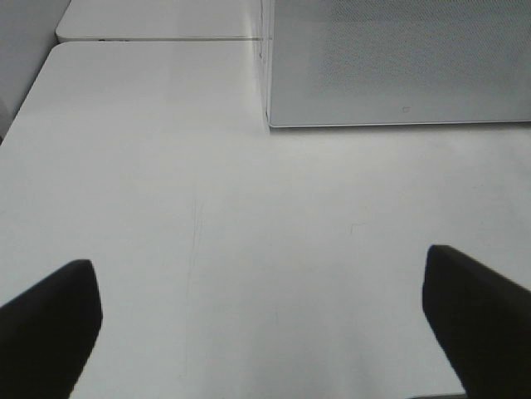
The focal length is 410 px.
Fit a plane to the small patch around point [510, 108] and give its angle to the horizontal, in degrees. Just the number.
90
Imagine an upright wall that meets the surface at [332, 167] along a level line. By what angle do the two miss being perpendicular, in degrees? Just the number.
0
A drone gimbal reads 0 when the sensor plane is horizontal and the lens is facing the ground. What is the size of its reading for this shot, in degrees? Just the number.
39
